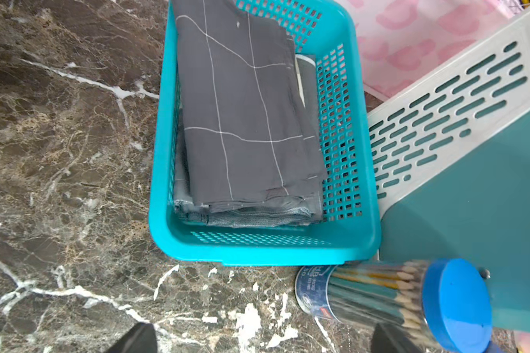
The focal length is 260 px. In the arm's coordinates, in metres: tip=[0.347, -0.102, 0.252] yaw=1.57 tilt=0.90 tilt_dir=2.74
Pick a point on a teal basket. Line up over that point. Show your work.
Teal basket: pixel (354, 210)
Where the gripper would land: (170, 301)
Offset right in the image ≈ 0.200 m
Offset up in the image ≈ 0.100 m
Image right, in the arm's axes = (cos(yaw), sin(yaw)) = (cos(1.57), sin(1.57)) = (0.001, 1.000)
Image up, in the arm's axes = (-sin(yaw), cos(yaw)) = (-1.000, 0.001)
Move = offset right × image right + offset up × image up = 0.200 × (0.001, 1.000) + 0.100 × (-1.000, 0.001) = (-0.100, 0.200) m
New position = tip + move = (0.347, -0.102) + (-0.100, 0.200) = (0.247, 0.098) m
Distance to move = √((-0.100)² + 0.200²) = 0.224 m
Lined up to begin with (within 0.02 m)? 0.224 ≥ 0.02, so no
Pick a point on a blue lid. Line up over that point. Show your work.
Blue lid: pixel (455, 291)
Where the gripper would land: (170, 301)
Offset right in the image ≈ 0.179 m
Offset up in the image ≈ 0.011 m
Image right, in the arm's axes = (cos(yaw), sin(yaw)) = (cos(1.57), sin(1.57)) = (0.001, 1.000)
Image up, in the arm's axes = (-sin(yaw), cos(yaw)) = (-1.000, 0.001)
Move = offset right × image right + offset up × image up = 0.179 × (0.001, 1.000) + 0.011 × (-1.000, 0.001) = (-0.011, 0.179) m
New position = tip + move = (0.347, -0.102) + (-0.011, 0.179) = (0.336, 0.077) m
Distance to move = √((-0.011)² + 0.179²) = 0.179 m
Lined up to begin with (within 0.02 m)? 0.179 ≥ 0.02, so no
